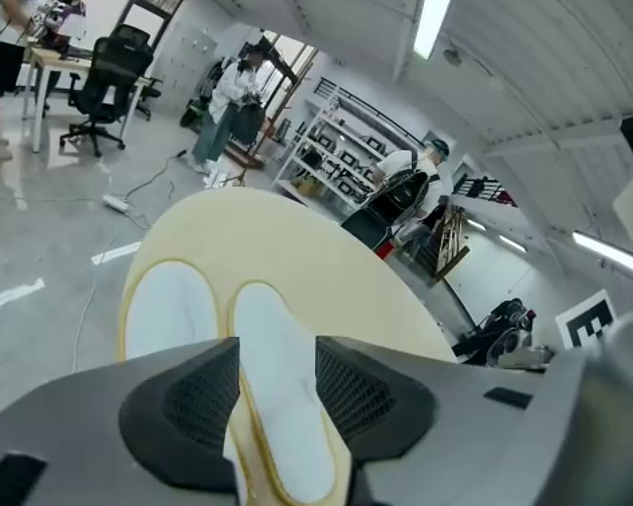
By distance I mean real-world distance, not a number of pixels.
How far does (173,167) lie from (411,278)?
4989 mm

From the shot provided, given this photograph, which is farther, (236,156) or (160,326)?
(236,156)

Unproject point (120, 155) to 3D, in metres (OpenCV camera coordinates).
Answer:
(-1.912, -0.962, 1.301)

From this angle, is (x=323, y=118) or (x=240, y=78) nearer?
(x=240, y=78)

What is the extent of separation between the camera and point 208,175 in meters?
2.13

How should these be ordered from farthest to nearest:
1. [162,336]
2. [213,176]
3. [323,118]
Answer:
[323,118]
[213,176]
[162,336]

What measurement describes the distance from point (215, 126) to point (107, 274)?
1826 mm

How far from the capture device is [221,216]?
1.316 ft

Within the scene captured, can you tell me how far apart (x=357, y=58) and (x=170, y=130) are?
139.51 inches

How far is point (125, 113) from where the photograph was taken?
1.13m

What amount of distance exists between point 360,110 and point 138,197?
3.18 metres

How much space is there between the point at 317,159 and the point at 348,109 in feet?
3.38

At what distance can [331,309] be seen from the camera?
0.42m

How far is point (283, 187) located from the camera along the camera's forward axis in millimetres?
3323

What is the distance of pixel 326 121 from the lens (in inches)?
116.25

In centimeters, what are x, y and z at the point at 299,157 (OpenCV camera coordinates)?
(-25.8, -165.7, 329.7)

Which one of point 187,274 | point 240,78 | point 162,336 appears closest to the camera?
point 162,336

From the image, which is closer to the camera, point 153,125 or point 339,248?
point 339,248

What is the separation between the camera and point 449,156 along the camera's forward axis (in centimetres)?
297.6

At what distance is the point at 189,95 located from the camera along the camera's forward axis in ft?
10.12

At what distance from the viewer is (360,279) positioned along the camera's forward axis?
63.5 cm

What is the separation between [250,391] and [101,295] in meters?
1.02

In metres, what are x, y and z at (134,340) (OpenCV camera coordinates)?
(-0.163, 0.086, 0.136)
